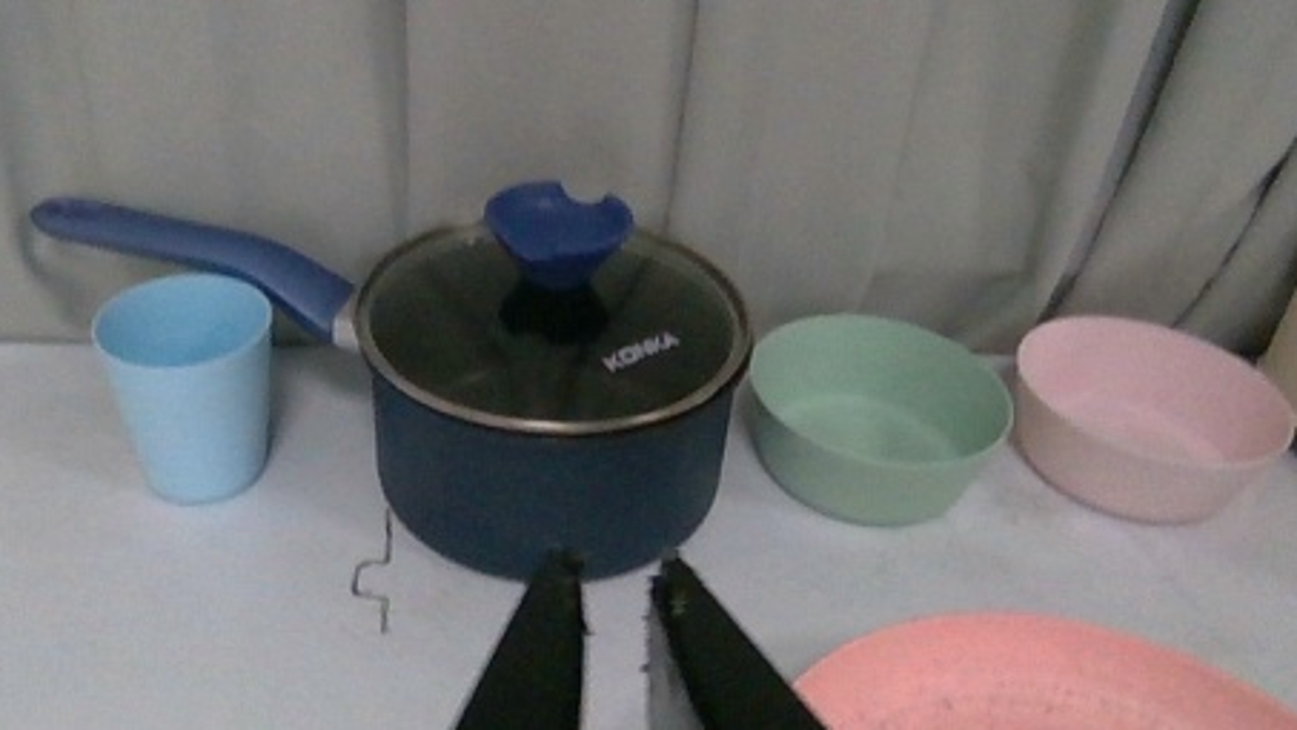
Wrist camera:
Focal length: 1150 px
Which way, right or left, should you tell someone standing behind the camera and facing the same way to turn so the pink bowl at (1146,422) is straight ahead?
Right.
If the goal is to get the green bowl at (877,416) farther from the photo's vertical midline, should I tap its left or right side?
Left.
